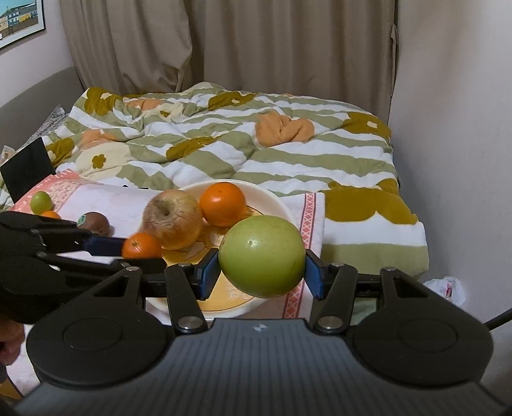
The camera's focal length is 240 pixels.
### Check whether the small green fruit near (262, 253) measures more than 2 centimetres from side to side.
yes

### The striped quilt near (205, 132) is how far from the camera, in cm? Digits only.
88.4

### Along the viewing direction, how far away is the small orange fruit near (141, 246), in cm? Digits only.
18.1

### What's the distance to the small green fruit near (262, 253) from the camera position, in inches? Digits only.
4.5

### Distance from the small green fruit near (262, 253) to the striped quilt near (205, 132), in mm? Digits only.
843

